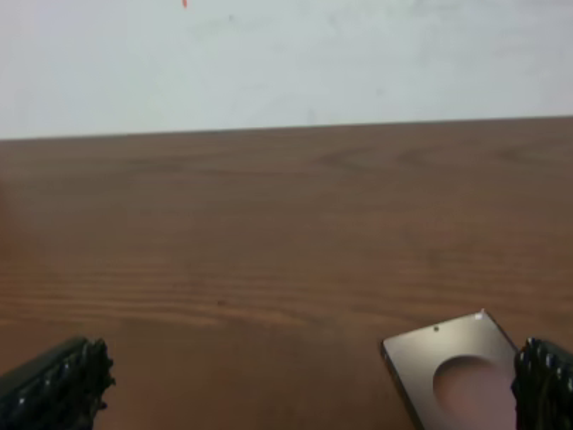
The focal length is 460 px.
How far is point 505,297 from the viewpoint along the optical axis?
320 mm

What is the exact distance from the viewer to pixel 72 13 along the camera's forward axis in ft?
1.885

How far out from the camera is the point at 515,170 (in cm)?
46.0

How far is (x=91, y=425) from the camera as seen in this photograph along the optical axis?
100mm

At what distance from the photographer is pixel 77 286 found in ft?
1.266

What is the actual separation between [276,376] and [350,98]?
15.91 inches

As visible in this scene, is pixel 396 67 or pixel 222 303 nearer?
pixel 222 303

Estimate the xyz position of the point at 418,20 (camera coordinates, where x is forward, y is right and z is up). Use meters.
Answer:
(0.529, 0.156, 0.231)

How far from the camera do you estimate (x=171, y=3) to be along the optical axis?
55.4 centimetres

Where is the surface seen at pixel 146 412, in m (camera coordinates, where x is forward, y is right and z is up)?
(0.281, -0.083, -0.117)

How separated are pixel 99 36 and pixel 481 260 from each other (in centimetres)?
52.4

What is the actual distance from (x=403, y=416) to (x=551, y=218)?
0.238 meters

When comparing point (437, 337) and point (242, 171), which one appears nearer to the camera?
point (437, 337)

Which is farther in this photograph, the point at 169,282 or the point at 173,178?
the point at 173,178

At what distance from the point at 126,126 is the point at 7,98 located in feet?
0.545

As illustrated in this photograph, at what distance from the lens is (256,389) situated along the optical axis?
0.284 meters

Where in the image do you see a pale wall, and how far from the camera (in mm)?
(350, 31), 546 mm

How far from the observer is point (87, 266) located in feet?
1.333
